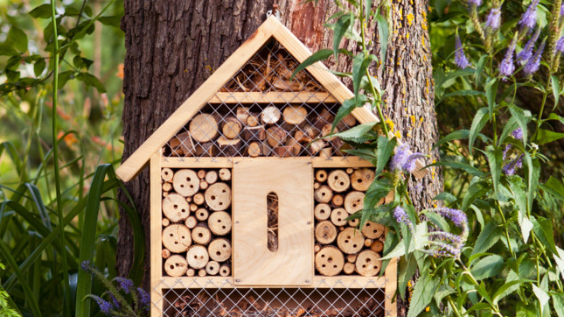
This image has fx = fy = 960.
**Question:** What's the camera depth reading for the wooden insect house? Measure in centimeters.
**Answer:** Approx. 97.6 centimetres.

**Question:** What distance is the peaked wooden roof from the camera at? Measure in centimeters.
**Answer:** Approx. 96.5 centimetres.

**Question:** Distance from the peaked wooden roof at x=225, y=77 to the wooden frame at x=264, y=283? Measure in centimeters.
**Answer:** Approx. 21.1 centimetres.

